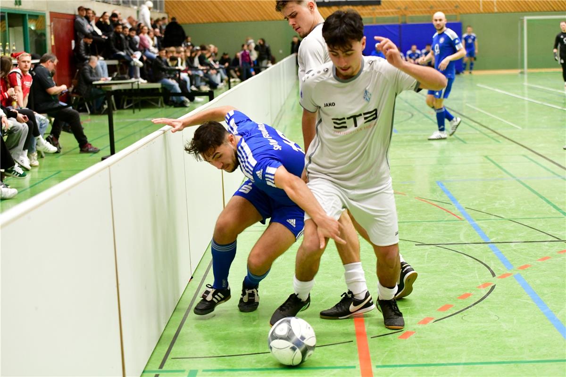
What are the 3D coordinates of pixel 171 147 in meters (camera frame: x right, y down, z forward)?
(-0.78, -0.29, 4.62)

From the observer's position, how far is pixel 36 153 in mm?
10336

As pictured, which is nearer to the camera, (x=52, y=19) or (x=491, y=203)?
(x=491, y=203)

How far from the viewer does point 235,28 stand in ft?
124

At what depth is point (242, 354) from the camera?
3877mm

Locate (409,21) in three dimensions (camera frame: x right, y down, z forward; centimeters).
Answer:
(673, -892, 3544)

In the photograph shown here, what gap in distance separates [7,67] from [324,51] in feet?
23.2

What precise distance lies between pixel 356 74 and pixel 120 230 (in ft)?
5.16

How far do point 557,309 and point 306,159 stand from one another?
1.96 metres

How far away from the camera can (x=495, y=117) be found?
15.1m

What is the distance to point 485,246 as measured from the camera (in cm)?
589

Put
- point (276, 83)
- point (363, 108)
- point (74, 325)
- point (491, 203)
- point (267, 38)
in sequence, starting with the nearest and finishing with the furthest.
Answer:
point (74, 325) < point (363, 108) < point (491, 203) < point (276, 83) < point (267, 38)

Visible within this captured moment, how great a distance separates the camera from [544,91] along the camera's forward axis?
21203 mm

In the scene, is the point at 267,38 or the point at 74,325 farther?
the point at 267,38

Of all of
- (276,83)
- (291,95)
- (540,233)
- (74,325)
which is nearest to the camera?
(74,325)

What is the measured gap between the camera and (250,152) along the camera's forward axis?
4.02 metres

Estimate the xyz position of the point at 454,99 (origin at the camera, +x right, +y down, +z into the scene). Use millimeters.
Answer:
(5058, -2637, 19594)

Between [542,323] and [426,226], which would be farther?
[426,226]

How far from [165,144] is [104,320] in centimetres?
170

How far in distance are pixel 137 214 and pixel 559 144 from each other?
9.40 m

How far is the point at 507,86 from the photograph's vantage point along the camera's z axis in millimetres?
23656

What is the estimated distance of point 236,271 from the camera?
5438mm

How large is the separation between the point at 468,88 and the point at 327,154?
21.0 m
